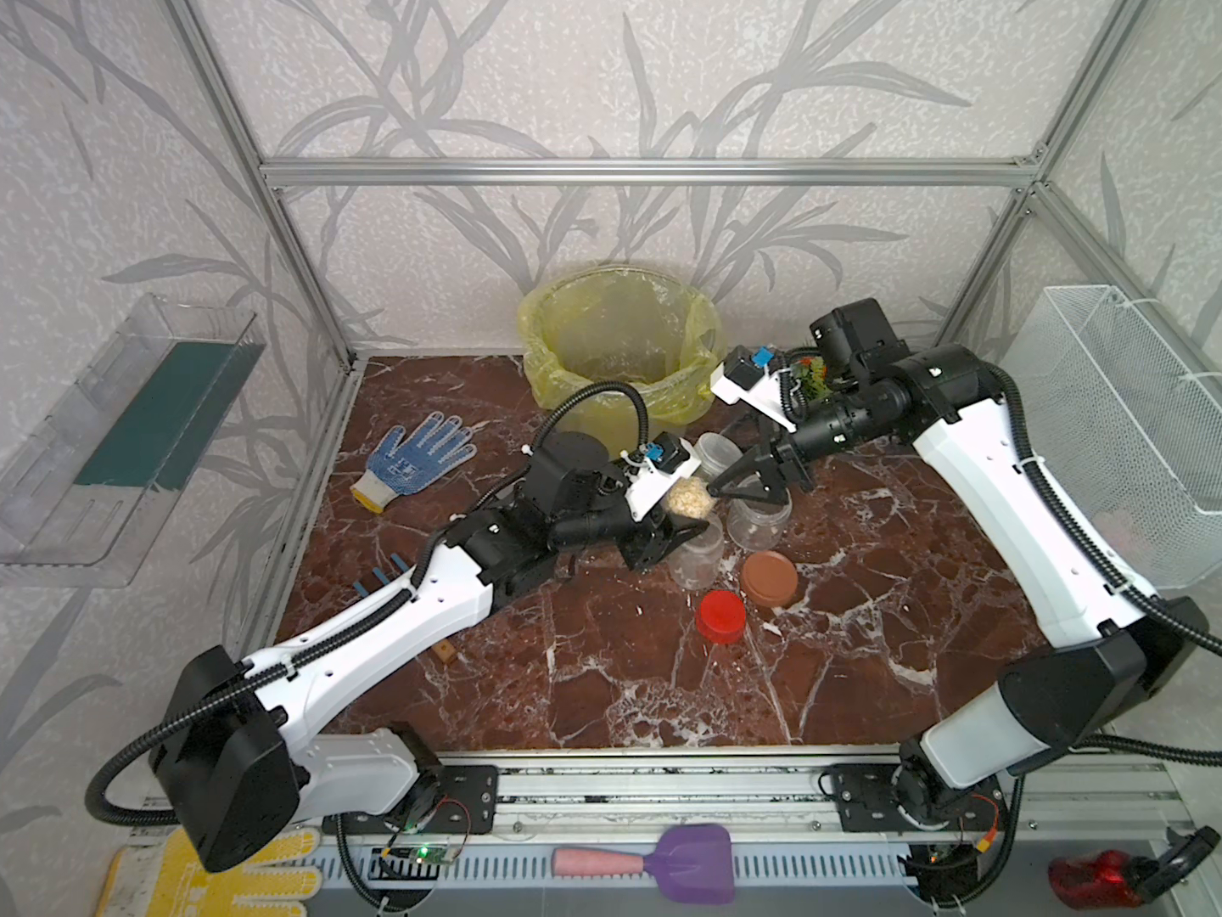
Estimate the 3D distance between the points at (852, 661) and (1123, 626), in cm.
48.9
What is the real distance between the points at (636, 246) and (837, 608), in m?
0.669
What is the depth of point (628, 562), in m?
0.664
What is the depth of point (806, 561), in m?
0.956
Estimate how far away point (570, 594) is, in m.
0.922
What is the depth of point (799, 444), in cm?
60.7
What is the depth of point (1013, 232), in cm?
102.4
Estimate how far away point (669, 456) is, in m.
0.610
